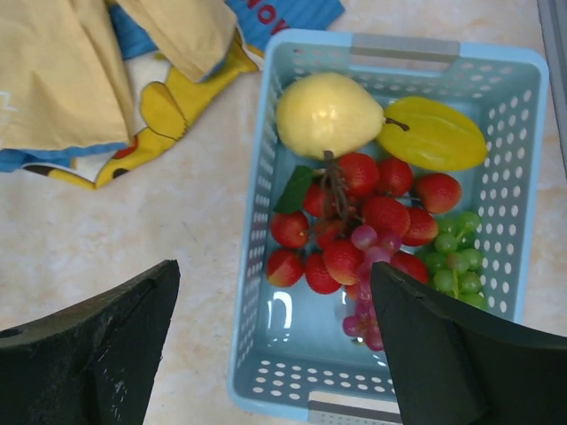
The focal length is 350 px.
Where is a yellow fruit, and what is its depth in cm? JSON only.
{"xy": [441, 141], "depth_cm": 28.6}
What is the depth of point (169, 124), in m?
0.34
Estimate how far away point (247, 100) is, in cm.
35.1
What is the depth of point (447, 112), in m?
0.29
